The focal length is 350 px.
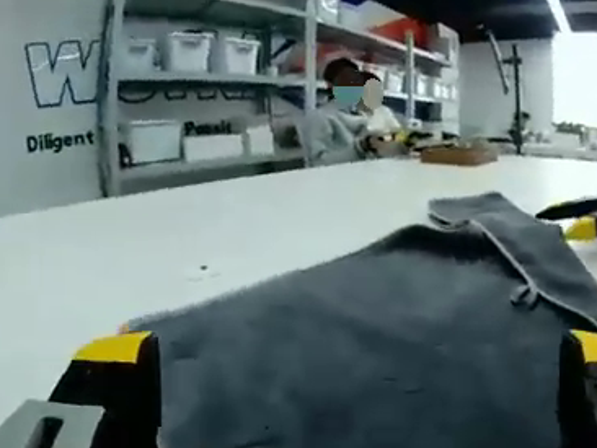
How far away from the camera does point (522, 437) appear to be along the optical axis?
0.410 feet

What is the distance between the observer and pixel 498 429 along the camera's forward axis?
136mm

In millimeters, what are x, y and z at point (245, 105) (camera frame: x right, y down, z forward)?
(-493, -1033, 2919)

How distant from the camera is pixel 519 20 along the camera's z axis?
419.3 cm

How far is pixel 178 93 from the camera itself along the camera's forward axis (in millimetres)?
2486

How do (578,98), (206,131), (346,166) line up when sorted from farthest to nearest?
(578,98), (206,131), (346,166)

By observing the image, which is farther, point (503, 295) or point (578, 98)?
point (578, 98)

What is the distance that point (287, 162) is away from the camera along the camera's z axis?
3099 millimetres

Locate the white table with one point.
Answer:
(155, 261)

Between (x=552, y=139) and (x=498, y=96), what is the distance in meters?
2.706

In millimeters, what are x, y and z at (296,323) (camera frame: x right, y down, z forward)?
(-4, 79, 268)

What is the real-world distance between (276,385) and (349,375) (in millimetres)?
46

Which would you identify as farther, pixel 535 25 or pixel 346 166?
pixel 535 25

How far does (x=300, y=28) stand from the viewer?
8.989 ft

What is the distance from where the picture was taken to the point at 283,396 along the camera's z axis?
0.188 meters

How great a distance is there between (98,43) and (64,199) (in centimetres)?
112.1

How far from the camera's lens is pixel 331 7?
2.582m

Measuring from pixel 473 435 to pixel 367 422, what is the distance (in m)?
0.057

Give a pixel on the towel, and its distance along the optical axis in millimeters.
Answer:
(392,383), 191 millimeters
